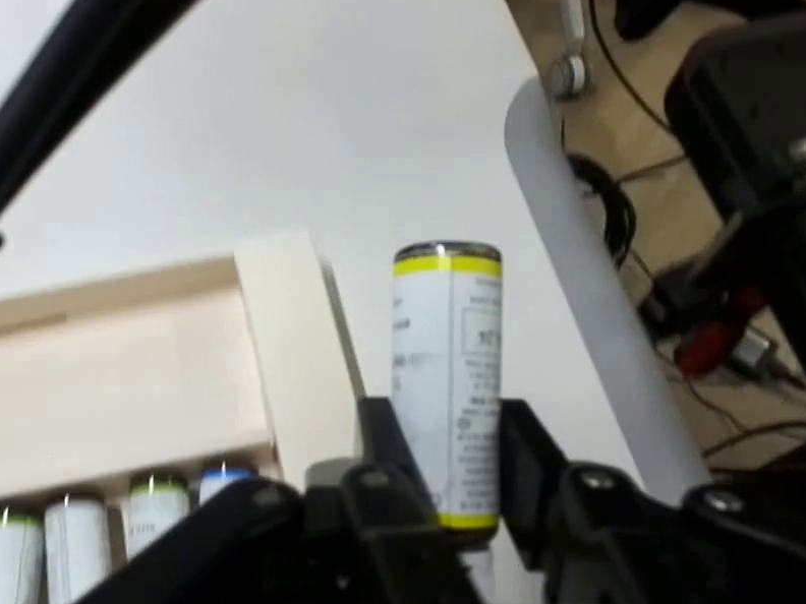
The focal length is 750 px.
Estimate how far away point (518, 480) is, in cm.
15.3
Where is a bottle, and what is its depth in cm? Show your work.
Position in the image: (447, 385)
Edges: (391, 388), (501, 391)
Size in the image = sqrt((501 - 391)^2 + (391 - 388)^2) = 110 px
Actual size ≈ 2.3 cm
Distance = focal length * actual size / size in the image = 750 * 2.3 / 110 = 15.7 cm
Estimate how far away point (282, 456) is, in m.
0.297
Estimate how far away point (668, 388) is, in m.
0.330
